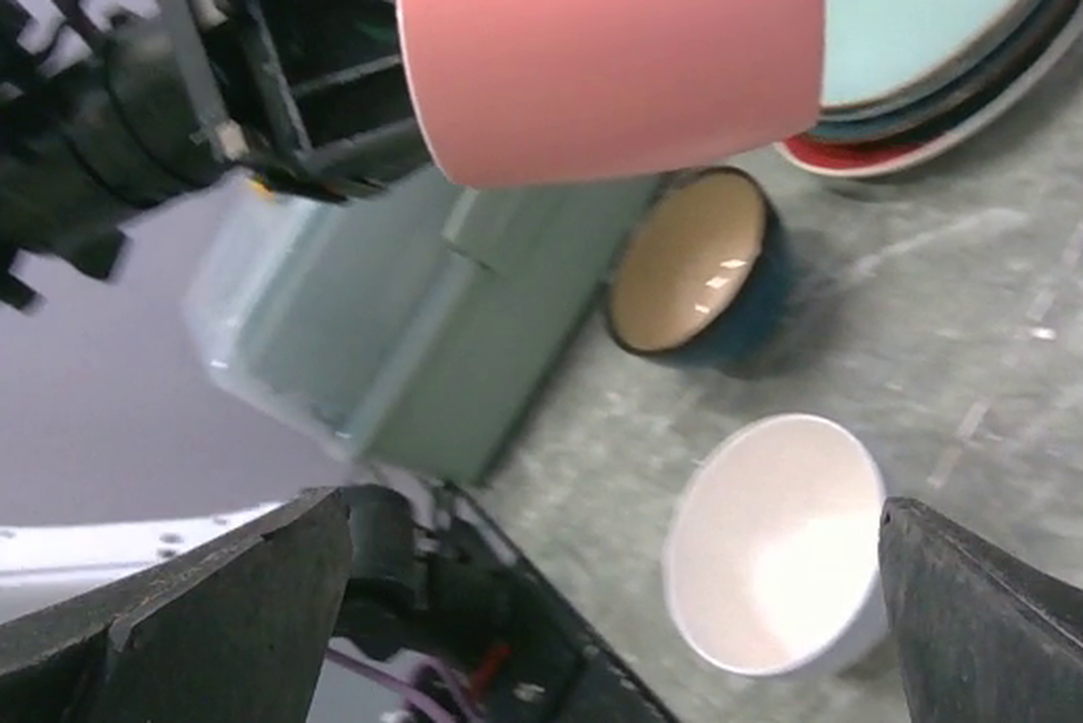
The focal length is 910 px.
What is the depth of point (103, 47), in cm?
29.7
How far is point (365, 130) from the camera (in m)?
0.295
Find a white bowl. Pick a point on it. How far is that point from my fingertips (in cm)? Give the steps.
Where the fingertips would meet: pixel (609, 512), depth: about 14.9 cm
White bowl: pixel (774, 568), depth: about 43.7 cm
Forward = object depth - fingertip depth = 43.7 - 14.9 = 28.8 cm
Right of the fingertips: about 6.8 cm
Down from the fingertips: about 6.3 cm
Distance = sqrt(forward^2 + right^2 + down^2) = sqrt(28.8^2 + 6.8^2 + 6.3^2) = 30.3 cm
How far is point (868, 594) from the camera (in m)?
0.353
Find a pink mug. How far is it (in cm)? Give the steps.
Pixel: (612, 24)
Opposite edges: (403, 44), (822, 44)
Apparent size = 822 - 403 = 419 px
Real size: about 10.2 cm
Distance = focal length * real size / apparent size = 910 * 10.2 / 419 = 22.2 cm
